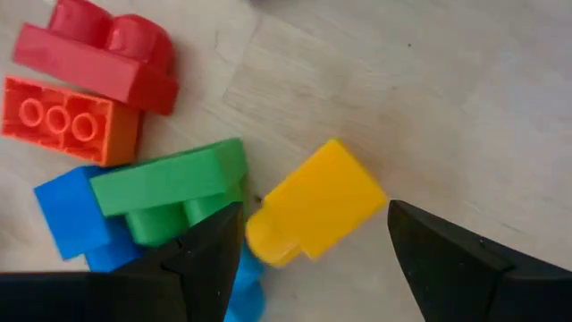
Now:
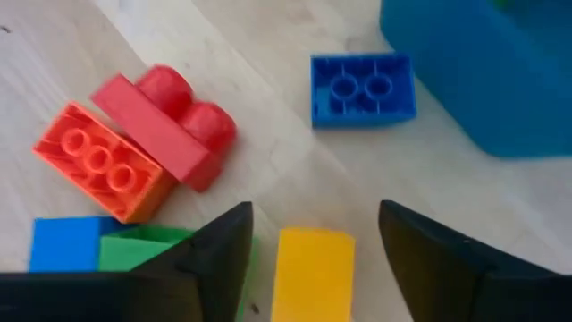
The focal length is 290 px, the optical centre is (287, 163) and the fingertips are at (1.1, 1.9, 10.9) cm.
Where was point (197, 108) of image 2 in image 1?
[115, 25]
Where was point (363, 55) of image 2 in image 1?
out of view
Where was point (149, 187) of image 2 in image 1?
[109, 125]
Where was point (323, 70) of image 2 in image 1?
out of view
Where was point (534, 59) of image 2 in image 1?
out of view
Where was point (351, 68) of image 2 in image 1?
out of view
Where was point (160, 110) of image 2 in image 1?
[83, 43]
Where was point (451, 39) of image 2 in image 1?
out of view
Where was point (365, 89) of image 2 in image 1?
out of view
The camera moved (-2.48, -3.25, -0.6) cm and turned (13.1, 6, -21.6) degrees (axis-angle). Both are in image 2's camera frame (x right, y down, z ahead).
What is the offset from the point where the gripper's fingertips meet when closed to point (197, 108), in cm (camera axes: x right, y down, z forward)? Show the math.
Same point in image 1: (115, 25)
Lens distortion: small
Corrected for the turn = (115, 25) rotated by (-13.1, -6, 21.6) degrees = (142, 38)
Shift in y = 38 - 108 = -70 px
Pixels from centre = 38 - 163 = -125 px
Depth = (focal length * move down - pixels from centre * move ahead) / shift = (290 * (-3.25) - (-125) * (-0.6)) / (-70) = (-942.5 - 75) / (-70) = -1017.5 / (-70) = 14.5 cm
Right of the camera = (x - centre x) * depth / focal length = (197 - 287) * 14.5 / 290 = -4.5 cm
Down from the camera = (y - centre y) * depth / focal length = (108 - 163) * 14.5 / 290 = -2.8 cm
From the fingertips = (right, down, depth) - fingertips = (-4.5, -2.8, 14.5) - (1.1, 1.9, 10.9) = (-5.6, -4.7, 3.6) cm
Between the fingers? no
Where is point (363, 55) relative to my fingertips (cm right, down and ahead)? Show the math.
Same point in image 1: out of view, so can't triangulate
Estimated depth: about 14.0 cm
Right of the camera = (x - centre x) * depth / focal length = (363 - 287) * 14.0 / 290 = 3.7 cm
Down from the camera = (y - centre y) * depth / focal length = (55 - 163) * 14.0 / 290 = -5.2 cm
From the fingertips = (right, down, depth) - fingertips = (3.7, -5.2, 14.0) - (1.1, 1.9, 10.9) = (2.6, -7.1, 3.1) cm
Between the fingers? no
